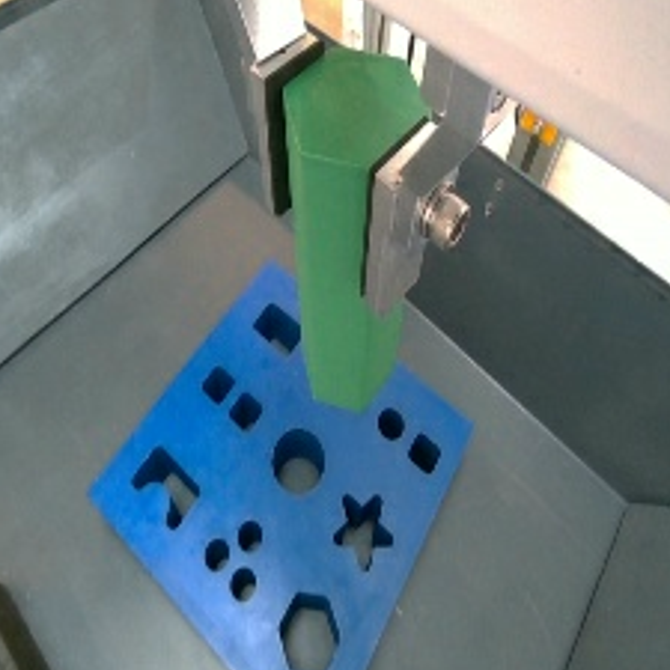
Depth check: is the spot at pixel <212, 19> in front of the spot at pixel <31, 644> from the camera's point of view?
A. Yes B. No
B

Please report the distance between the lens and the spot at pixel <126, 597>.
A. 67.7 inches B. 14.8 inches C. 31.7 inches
B

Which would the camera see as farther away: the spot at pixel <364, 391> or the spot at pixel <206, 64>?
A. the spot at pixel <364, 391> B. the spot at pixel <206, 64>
B

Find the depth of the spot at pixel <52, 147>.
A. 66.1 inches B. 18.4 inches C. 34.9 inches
B

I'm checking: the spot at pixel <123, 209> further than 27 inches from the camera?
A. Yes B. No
B

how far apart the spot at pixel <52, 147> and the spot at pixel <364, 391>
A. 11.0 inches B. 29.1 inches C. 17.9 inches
C

